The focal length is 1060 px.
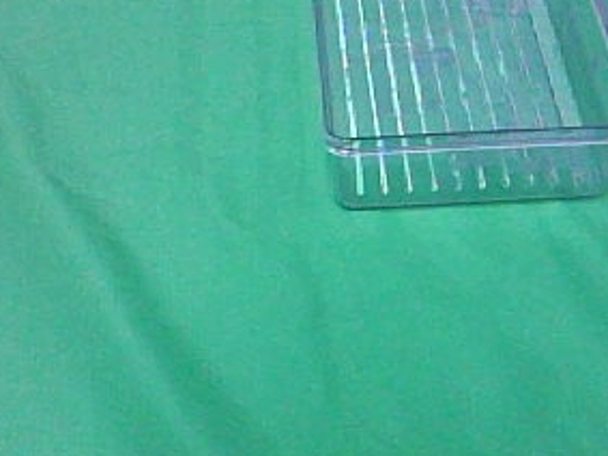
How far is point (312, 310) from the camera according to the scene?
43.0 cm

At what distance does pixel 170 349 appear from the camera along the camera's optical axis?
420mm

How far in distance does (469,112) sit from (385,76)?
1.81 inches

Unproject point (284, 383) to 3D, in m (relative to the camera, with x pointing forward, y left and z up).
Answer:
(0.409, 0.007, -0.060)

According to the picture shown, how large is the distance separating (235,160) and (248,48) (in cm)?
7.5

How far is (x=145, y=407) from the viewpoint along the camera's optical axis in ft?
1.326

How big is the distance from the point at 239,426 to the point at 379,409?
5.3 cm

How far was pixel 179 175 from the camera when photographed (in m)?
0.476

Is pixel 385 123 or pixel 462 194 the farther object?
pixel 385 123

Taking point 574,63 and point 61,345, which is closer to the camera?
point 61,345

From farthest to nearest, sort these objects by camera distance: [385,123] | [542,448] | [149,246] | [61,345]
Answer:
1. [385,123]
2. [149,246]
3. [61,345]
4. [542,448]

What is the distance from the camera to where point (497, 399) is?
1.329 ft

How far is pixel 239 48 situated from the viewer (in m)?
0.527

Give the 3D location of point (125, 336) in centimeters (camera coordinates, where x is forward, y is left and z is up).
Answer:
(42.3, 7.0, -4.3)

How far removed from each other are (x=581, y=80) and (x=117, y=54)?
22.5 cm

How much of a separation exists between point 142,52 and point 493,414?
9.87 inches

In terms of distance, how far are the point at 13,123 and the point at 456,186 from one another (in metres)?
0.206

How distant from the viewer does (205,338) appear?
42.3 centimetres

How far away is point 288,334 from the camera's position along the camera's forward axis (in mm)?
424

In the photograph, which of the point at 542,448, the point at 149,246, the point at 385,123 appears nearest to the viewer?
the point at 542,448

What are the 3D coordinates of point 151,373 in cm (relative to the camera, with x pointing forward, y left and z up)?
(41.3, 5.9, -5.6)

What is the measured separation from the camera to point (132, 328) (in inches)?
16.75

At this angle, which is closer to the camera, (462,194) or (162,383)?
(162,383)
